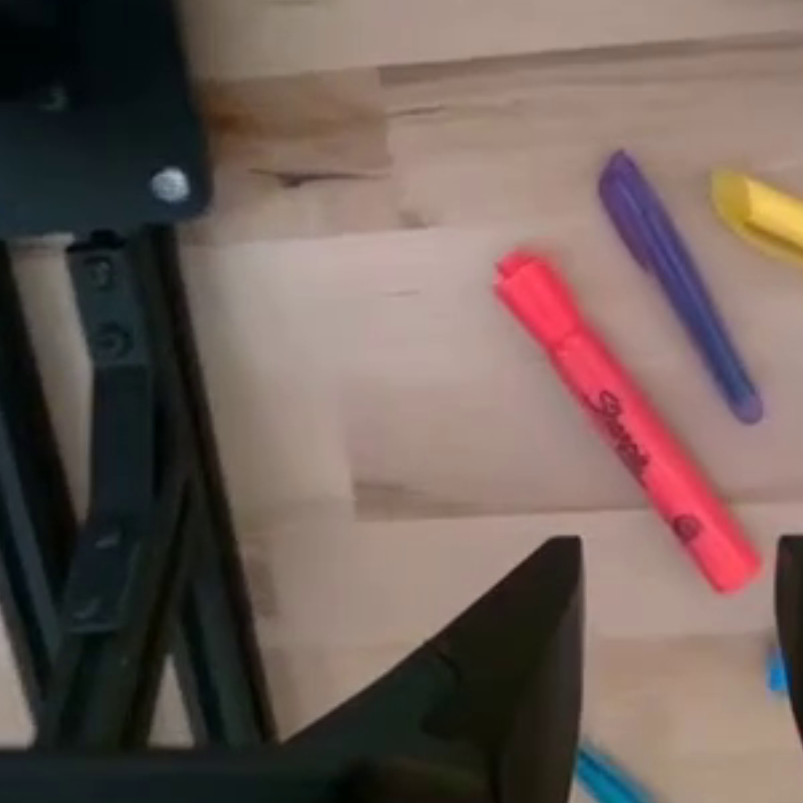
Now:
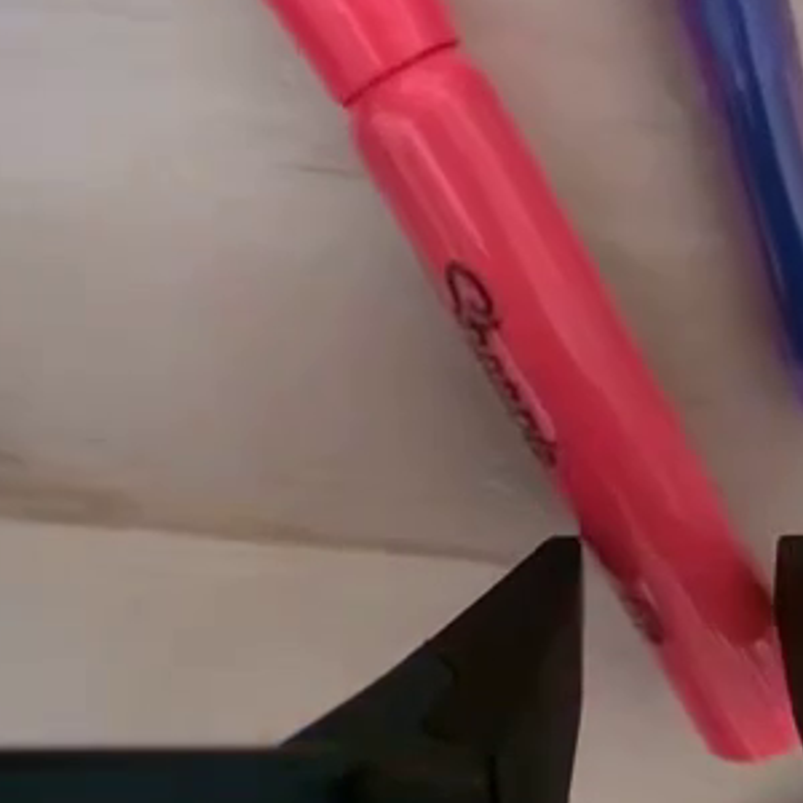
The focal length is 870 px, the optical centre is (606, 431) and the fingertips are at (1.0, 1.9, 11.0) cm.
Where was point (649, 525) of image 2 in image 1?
[676, 492]
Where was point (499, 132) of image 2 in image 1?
[599, 343]
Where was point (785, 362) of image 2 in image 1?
[727, 403]
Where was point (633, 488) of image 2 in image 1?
[667, 478]
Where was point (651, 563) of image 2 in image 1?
[678, 507]
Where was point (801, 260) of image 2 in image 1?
[723, 365]
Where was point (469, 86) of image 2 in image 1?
[586, 329]
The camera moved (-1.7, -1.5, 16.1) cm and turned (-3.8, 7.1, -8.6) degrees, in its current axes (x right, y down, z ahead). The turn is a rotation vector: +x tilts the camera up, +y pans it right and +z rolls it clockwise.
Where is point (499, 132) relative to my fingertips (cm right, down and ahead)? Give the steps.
Same point in image 1: (599, 343)
Lens distortion: small
With the camera's turn undone = (599, 343) rotated by (3.8, -7.1, 8.6) degrees = (508, 275)
Disparity in y = 275 − 132 = 143 px
Pixels from centre = 275 − 431 = -156 px
Depth = (focal length × move down − pixels from centre × move ahead) / disparity = (870 × (-1.5) − (-156) × 16.1) / 143 = (-1305 − (-2511.6)) / 143 = 1206.6 / 143 = 8.4 cm
Right of the camera = (x − centre x) × depth / focal length = (499 − 606) × 8.4 / 870 = -1.0 cm
Down from the camera = (y − centre y) × depth / focal length = (132 − 431) × 8.4 / 870 = -2.9 cm
From the fingertips = (right, down, depth) − fingertips = (-1.0, -2.9, 8.4) − (1.0, 1.9, 11.0) = (-2.0, -4.8, -2.6) cm
Is that point where the fingertips would close? no
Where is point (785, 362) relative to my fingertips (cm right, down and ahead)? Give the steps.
Same point in image 1: (727, 403)
Lens distortion: small
With the camera's turn undone = (727, 403) rotated by (3.8, -7.1, 8.6) degrees = (626, 356)
Disparity in x = 626 − 785 = -159 px
Pixels from centre = 626 − 606 = 20 px
Depth = (focal length × move right − pixels from centre × move ahead) / disparity = (870 × (-1.7) − 20 × 16.1) / (-159) = (-1479 − 322) / (-159) = -1801 / (-159) = 11.3 cm
Right of the camera = (x − centre x) × depth / focal length = (785 − 606) × 11.3 / 870 = 2.3 cm
Down from the camera = (y − centre y) × depth / focal length = (362 − 431) × 11.3 / 870 = -0.9 cm
From the fingertips = (right, down, depth) − fingertips = (2.3, -0.9, 11.3) − (1.0, 1.9, 11.0) = (1.3, -2.8, 0.3) cm
Is that point where the fingertips would close? no
